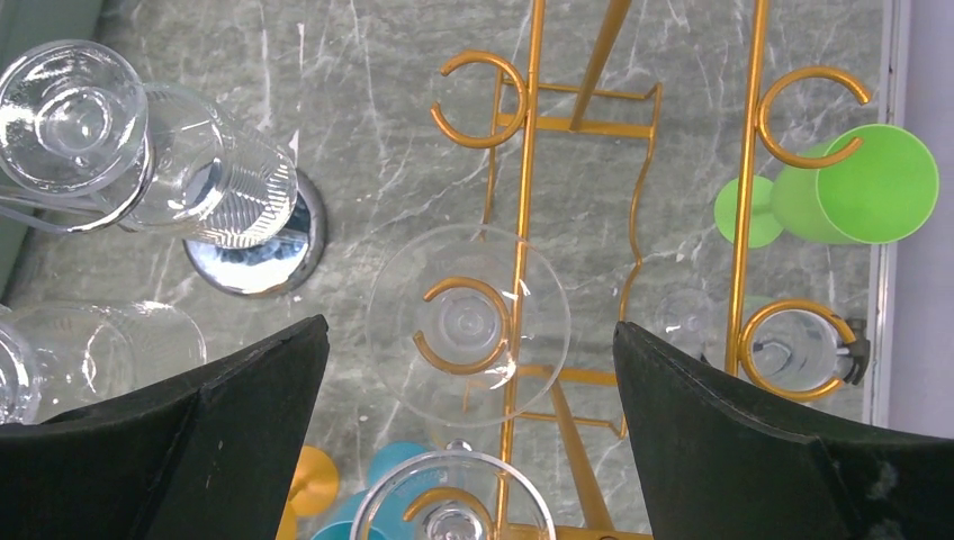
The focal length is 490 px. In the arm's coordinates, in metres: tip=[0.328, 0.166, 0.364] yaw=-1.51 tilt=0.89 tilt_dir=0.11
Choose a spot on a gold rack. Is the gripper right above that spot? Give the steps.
Gold rack: at (524, 118)
Where the gripper would land: (474, 321)
Offset right in the picture ~ 0.018 m
Offset up in the picture ~ 0.073 m
Picture right, in the arm's axes = (cos(yaw), sin(yaw)) = (cos(-1.51), sin(-1.51)) = (0.061, -0.998)
Picture up, in the arm's axes = (-sin(yaw), cos(yaw)) = (0.998, 0.061)
Move = offset right * picture right + offset up * picture up = 0.018 * (0.061, -0.998) + 0.073 * (0.998, 0.061) = (0.074, -0.014) m
Target = tip + move = (0.328, 0.166) + (0.074, -0.014) = (0.402, 0.152) m
Distance to move = sqrt(0.074**2 + (-0.014)**2) = 0.075 m
Lined up (within 0.02 m)? 0.075 >= 0.02, so no
